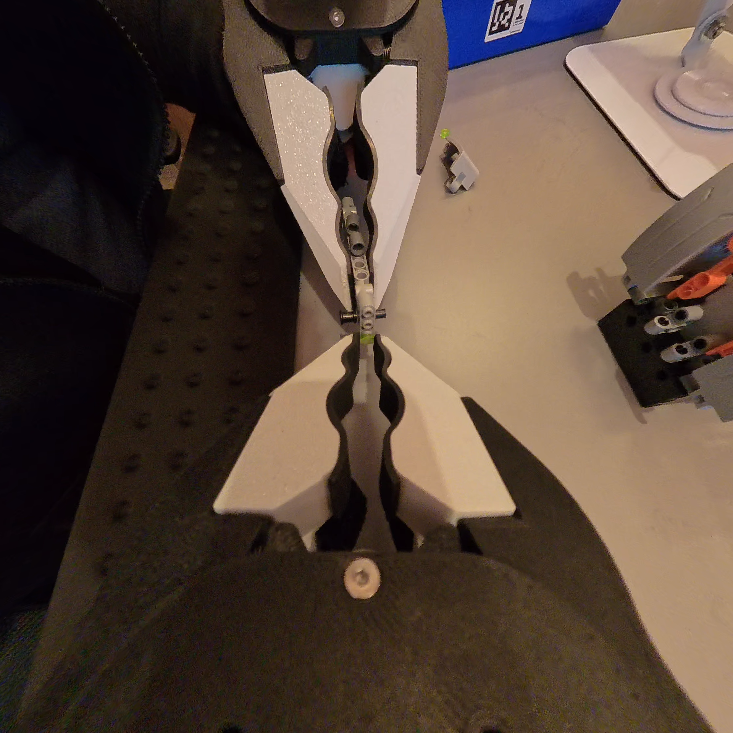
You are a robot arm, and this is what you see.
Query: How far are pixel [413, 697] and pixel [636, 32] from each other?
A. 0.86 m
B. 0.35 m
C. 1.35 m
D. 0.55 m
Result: D.
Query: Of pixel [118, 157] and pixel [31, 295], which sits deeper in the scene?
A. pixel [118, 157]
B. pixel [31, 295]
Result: A.
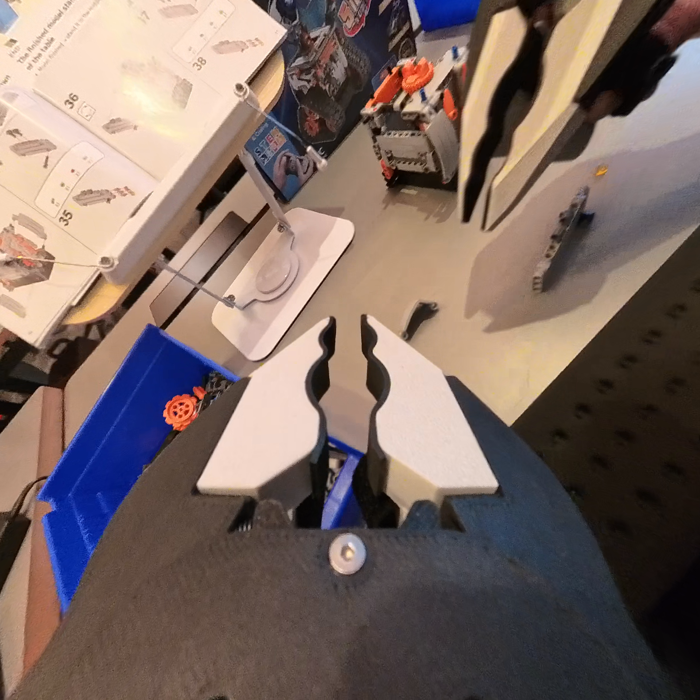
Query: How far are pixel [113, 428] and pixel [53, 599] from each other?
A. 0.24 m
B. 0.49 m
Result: A.
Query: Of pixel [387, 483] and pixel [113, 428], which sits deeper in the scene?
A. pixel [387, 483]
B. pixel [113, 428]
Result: B.
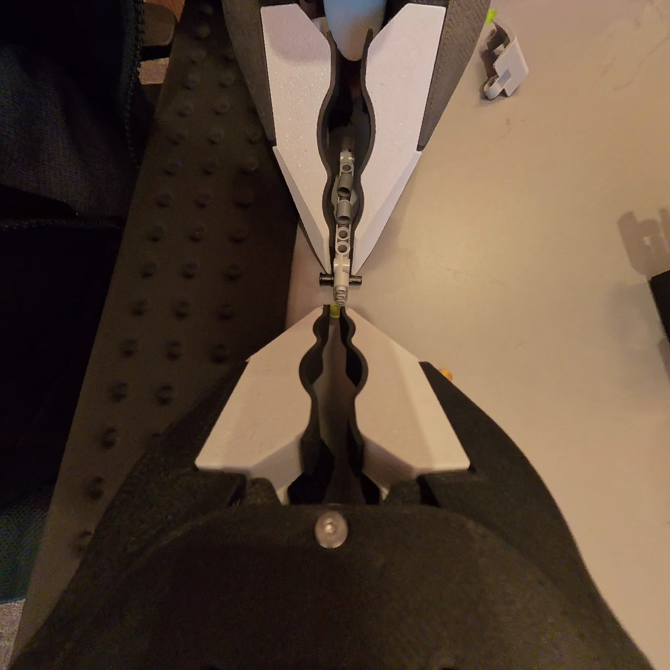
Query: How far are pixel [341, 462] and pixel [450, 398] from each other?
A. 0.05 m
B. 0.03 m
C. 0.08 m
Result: C.
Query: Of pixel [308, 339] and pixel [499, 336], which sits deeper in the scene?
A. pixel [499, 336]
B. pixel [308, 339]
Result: A.
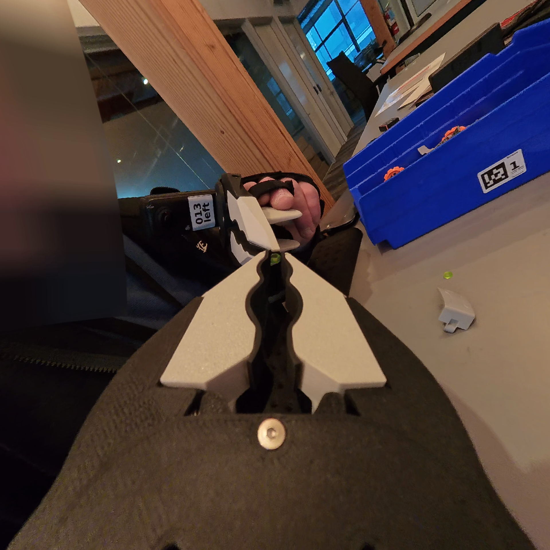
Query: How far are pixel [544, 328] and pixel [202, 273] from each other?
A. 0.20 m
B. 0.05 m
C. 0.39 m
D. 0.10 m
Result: C.
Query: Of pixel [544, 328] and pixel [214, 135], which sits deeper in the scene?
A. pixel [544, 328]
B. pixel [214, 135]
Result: B.
